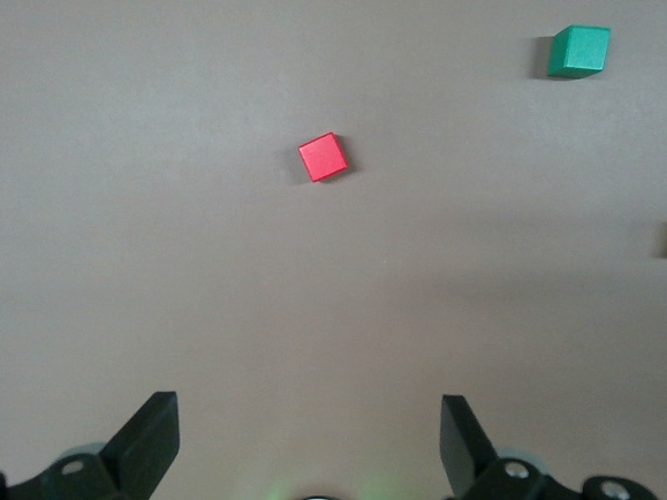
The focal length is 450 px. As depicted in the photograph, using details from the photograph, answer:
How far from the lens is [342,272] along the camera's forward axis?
2.127 feet

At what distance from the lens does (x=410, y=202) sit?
62.5 cm

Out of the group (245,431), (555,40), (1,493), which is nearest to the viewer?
(1,493)

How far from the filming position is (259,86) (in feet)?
1.986

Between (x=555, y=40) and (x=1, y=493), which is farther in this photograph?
(x=555, y=40)

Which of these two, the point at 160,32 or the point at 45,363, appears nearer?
the point at 160,32

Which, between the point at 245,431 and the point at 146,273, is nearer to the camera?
the point at 146,273

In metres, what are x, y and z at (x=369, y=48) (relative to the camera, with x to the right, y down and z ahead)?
(0.047, -0.265, 0.590)

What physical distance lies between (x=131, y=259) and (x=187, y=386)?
21.3 centimetres

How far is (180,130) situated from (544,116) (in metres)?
0.497

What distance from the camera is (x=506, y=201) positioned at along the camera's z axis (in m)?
0.619

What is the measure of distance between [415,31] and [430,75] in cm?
5.9

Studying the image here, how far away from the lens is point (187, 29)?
595mm

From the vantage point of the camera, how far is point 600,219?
2.031 feet

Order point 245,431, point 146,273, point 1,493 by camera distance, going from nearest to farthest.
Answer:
point 1,493
point 146,273
point 245,431

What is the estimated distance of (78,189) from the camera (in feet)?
2.108

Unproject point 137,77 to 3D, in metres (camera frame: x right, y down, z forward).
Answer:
(-0.267, -0.235, 0.610)

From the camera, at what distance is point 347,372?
677 millimetres

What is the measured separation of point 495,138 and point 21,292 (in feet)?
2.398

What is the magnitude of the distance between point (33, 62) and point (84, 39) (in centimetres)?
7.9

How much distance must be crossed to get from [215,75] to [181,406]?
49.8cm

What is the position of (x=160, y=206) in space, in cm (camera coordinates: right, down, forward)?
(-24.8, -6.2, 64.2)

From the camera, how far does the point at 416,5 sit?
576mm
